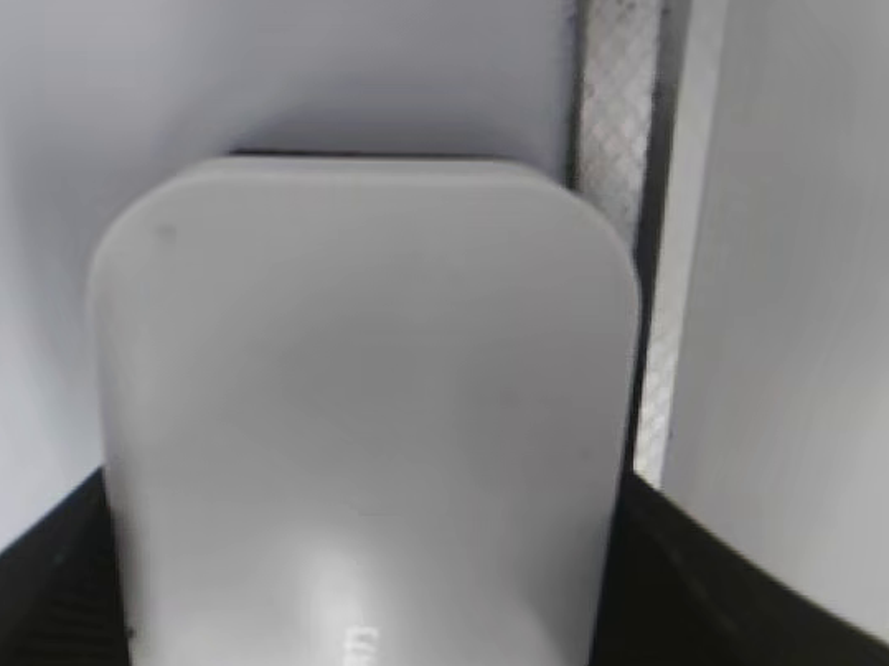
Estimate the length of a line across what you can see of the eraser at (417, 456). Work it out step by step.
True span ≈ 6.0 cm
Opposite edges: (106, 456), (622, 456)
Span in the image = 622 - 106 = 516 px
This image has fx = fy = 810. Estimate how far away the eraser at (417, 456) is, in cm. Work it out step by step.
Distance = focal length × true span / span in the image = 810 × 6.0 / 516 = 9.4 cm
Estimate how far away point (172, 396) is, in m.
0.091
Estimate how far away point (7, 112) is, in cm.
12.2
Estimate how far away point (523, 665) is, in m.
0.104
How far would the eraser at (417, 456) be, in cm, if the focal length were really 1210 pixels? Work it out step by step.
Distance = focal length × true span / span in the image = 1210 × 6.0 / 516 = 14.1 cm
